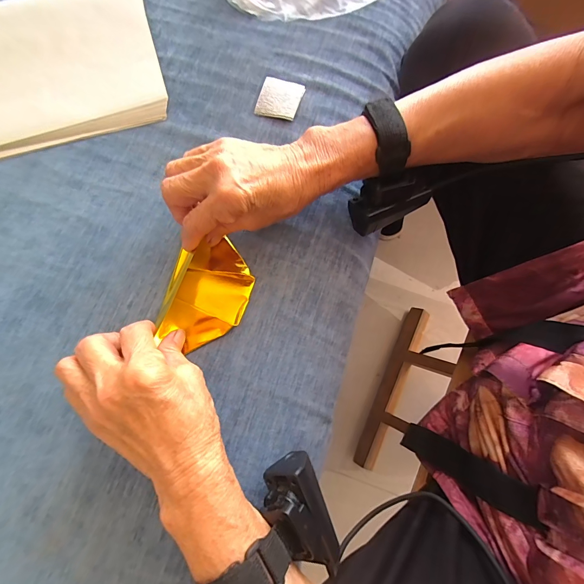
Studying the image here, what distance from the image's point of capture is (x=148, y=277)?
0.30 metres

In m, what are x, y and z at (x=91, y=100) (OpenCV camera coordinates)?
(-0.214, -0.205, 0.338)

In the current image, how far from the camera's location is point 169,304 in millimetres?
287

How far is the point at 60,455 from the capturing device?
10.21 inches

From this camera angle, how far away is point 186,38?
1.174 ft

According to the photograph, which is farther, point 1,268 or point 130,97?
point 130,97

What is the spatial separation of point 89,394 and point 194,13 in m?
0.42

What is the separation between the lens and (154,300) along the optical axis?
0.29 metres

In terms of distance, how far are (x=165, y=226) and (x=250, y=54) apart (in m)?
0.22

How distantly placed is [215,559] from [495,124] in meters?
0.36

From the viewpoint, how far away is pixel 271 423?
0.866 ft

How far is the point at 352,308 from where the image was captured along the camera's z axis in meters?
0.31

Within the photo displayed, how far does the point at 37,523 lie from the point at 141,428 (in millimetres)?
145

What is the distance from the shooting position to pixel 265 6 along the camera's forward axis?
13.07 inches

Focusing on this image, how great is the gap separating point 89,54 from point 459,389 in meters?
0.55

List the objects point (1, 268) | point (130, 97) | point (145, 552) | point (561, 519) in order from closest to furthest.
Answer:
1. point (561, 519)
2. point (145, 552)
3. point (1, 268)
4. point (130, 97)

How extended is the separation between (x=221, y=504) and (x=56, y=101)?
0.42 m

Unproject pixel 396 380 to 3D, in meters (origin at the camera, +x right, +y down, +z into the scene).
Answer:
(0.210, 0.177, 0.636)

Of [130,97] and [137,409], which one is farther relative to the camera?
[130,97]

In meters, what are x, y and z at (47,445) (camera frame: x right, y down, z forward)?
(-0.203, 0.127, 0.262)

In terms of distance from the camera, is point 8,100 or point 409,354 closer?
point 8,100

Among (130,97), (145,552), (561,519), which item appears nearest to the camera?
(561,519)

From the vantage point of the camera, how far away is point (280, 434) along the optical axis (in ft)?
0.87
